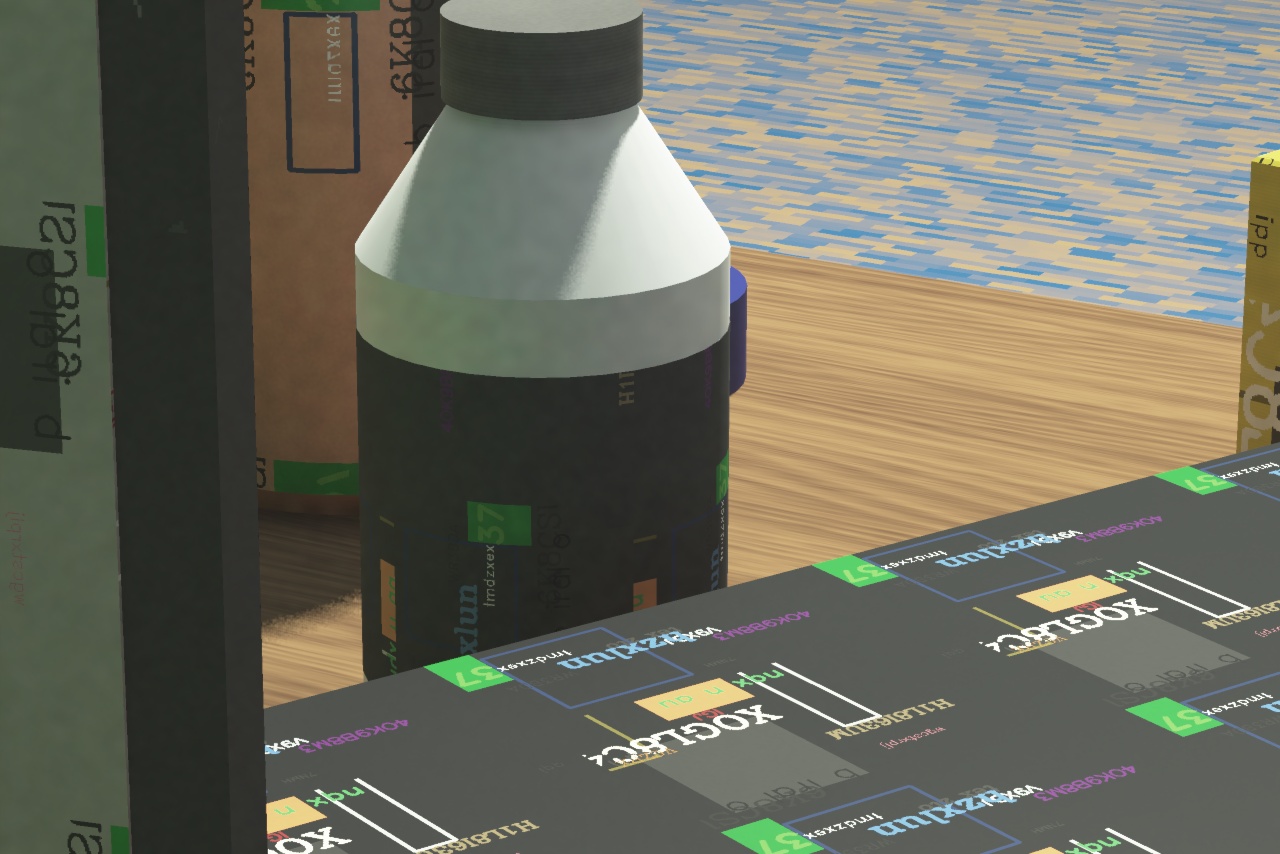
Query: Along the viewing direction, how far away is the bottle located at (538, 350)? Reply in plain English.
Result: Around 23.4 in.
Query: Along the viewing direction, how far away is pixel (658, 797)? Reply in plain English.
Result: Around 19.3 in.
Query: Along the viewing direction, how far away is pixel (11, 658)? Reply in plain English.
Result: Around 13.5 in.
